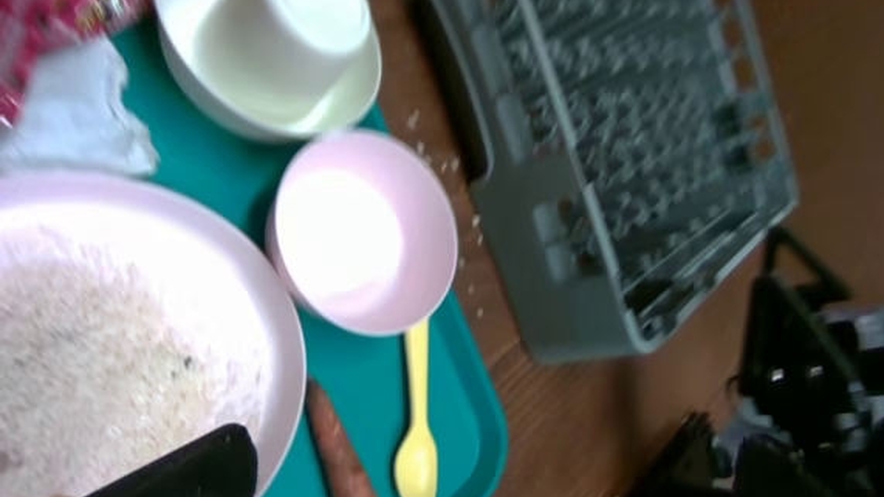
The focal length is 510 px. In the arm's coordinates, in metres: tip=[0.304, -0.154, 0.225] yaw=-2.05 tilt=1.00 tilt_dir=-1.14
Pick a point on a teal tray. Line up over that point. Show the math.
Teal tray: at (222, 169)
Going straight down, the gripper lands at: (190, 423)
Gap right in the image: about -0.005 m (measured in the arm's xy plane; from this camera angle, the point appears right of the landing spot)
Gap up in the image: about 0.139 m
Image right, in the arm's axes = (cos(yaw), sin(yaw)) = (cos(-2.05), sin(-2.05)) = (-0.461, -0.887)
Image up, in the arm's axes = (-sin(yaw), cos(yaw)) = (0.887, -0.461)
Move = gap right * image right + gap up * image up = -0.005 * (-0.461, -0.887) + 0.139 * (0.887, -0.461) = (0.126, -0.060) m
Target = tip + move = (0.304, -0.154) + (0.126, -0.060) = (0.430, -0.214) m
Length of the move = sqrt(0.126^2 + (-0.060)^2) = 0.140 m
Lined up before moving (within 0.02 m)? 0.140 >= 0.02, so no
